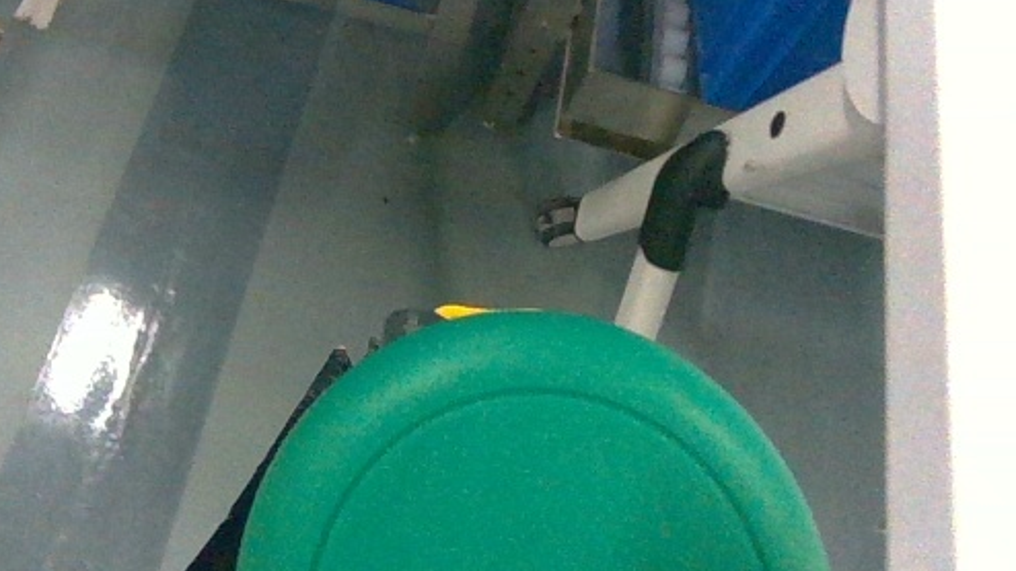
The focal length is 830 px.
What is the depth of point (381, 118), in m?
1.088
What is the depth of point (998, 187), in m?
0.253
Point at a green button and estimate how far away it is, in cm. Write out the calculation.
Position in the image: (533, 508)
Opposite edges: (260, 489), (799, 489)
Size in the image = 799 - 260 = 539 px
Actual size ~ 4.1 cm
Distance = focal length * actual size / size in the image = 830 * 4.1 / 539 = 6.3 cm
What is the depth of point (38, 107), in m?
1.028
